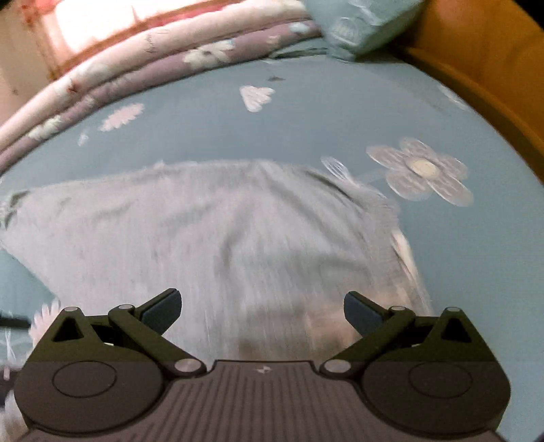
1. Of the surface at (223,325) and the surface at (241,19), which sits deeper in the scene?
surface at (241,19)
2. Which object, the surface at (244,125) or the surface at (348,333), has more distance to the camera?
surface at (244,125)
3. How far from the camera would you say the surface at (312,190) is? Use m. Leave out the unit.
0.281
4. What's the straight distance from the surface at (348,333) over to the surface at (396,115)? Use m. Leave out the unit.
0.396
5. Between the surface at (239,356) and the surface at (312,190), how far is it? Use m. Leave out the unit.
0.190
